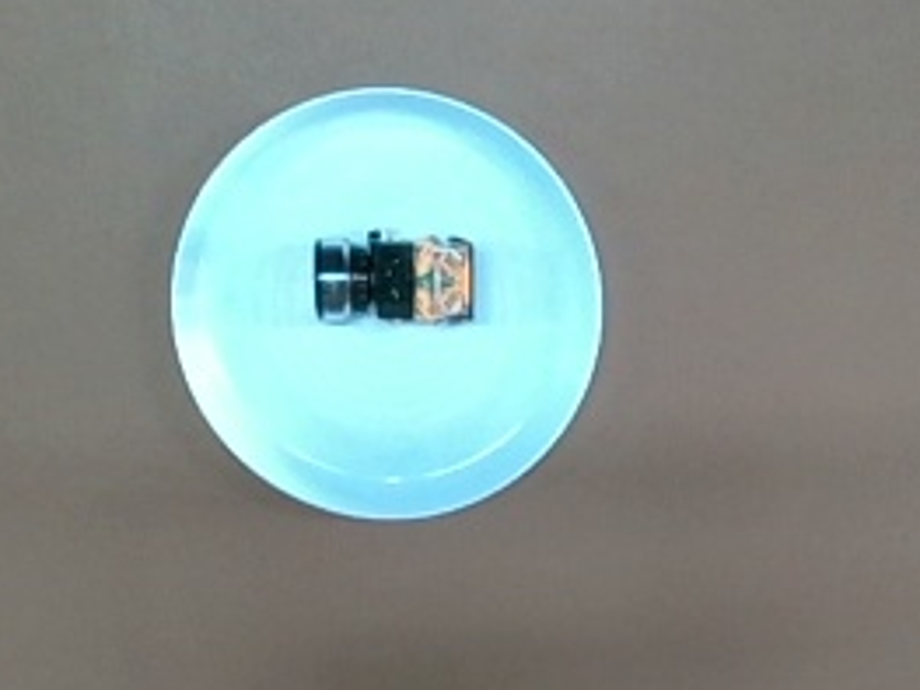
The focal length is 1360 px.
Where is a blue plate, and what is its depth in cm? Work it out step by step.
Position in the image: (369, 418)
Opposite edges: (386, 89), (386, 516)
Apparent span = 516 - 89 = 427 px
Physical span: about 18.4 cm
Depth = focal length * physical span / apparent span = 1360 * 18.4 / 427 = 58.6 cm
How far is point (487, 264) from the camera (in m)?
0.59
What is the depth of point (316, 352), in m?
0.60
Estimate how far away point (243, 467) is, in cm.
61.6
